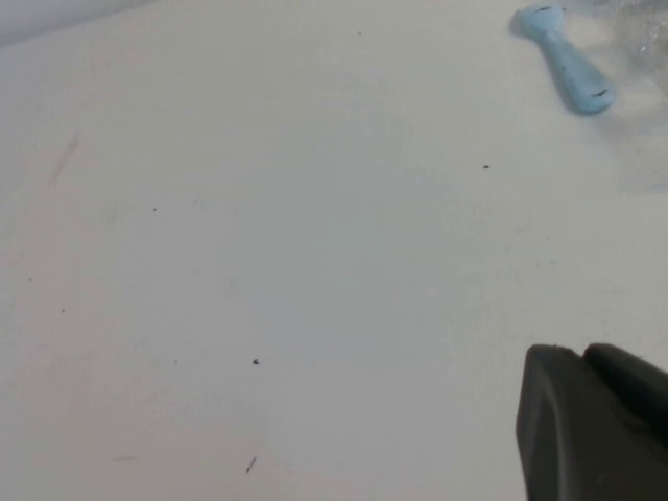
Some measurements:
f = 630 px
The spot at column 564, row 68 vs the surface at column 95, row 174, which is nearer the lens? the spot at column 564, row 68
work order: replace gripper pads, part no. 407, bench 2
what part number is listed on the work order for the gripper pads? the part number listed is 407.
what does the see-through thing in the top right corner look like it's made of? clear plastic or glass
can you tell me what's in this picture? a scuffed white surface with small dark specks, a light blue elongated object and something clear near the top right, and dark gripper fingers at the bottom right.
